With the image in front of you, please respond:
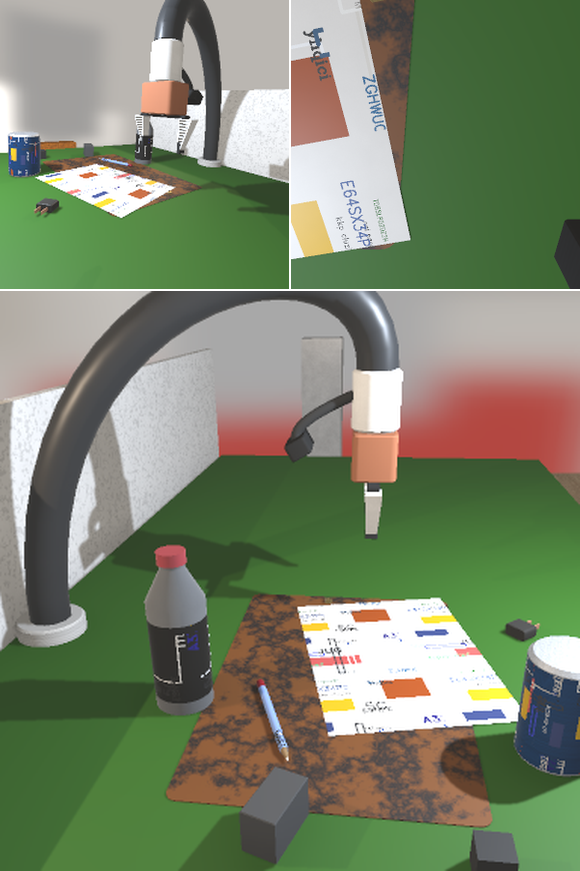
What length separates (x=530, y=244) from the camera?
0.300m

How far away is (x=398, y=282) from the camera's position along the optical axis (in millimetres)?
304

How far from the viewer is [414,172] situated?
25.9cm

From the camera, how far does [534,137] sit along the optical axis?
25.7 cm

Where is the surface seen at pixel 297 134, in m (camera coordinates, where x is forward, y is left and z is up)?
(0.234, 0.081, 0.006)

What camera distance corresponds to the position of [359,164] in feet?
0.817

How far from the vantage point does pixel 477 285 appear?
0.314 metres

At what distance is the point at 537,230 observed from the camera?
0.966 ft

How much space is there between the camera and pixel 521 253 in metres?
0.303

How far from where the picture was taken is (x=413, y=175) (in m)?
0.260
